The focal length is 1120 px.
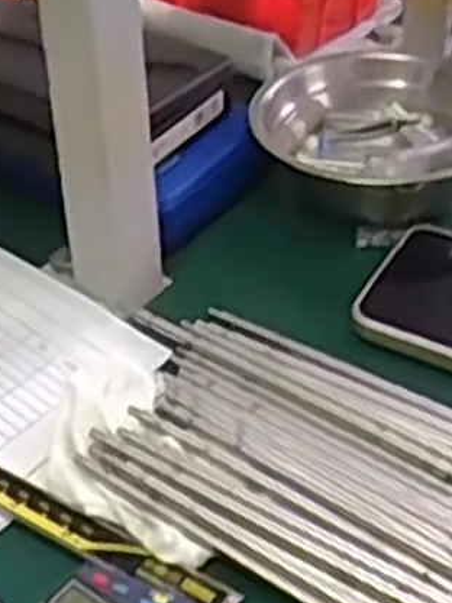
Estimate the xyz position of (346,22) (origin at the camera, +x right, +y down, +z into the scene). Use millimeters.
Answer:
(79, -181, 724)

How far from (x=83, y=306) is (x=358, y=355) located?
125 millimetres

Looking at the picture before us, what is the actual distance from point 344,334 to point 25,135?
7.15 inches

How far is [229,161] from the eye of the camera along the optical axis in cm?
55.6

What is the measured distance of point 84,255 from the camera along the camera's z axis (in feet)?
1.658

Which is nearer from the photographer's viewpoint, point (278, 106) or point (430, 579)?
point (430, 579)

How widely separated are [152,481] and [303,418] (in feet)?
0.228

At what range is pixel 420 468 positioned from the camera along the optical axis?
43.9 centimetres

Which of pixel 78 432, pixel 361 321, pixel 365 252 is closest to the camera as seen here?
pixel 78 432

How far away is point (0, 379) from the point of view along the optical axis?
0.483m

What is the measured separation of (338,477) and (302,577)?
46 mm

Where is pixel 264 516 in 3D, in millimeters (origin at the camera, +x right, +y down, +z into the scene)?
(13, 75, 416)

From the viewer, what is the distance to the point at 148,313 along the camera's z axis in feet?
1.645

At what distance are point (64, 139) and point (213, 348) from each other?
0.110 m

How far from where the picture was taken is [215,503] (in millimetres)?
419

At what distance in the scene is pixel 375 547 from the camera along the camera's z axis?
409 millimetres

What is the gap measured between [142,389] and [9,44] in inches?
8.34

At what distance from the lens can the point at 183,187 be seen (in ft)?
1.772

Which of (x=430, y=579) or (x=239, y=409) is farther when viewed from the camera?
(x=239, y=409)

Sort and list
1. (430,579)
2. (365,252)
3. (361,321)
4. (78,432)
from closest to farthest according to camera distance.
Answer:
(430,579)
(78,432)
(361,321)
(365,252)

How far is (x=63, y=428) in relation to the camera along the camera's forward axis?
0.448 metres

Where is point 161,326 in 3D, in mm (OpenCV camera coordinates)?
(-28, 11, 497)

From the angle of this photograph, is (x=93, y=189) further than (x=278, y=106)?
No
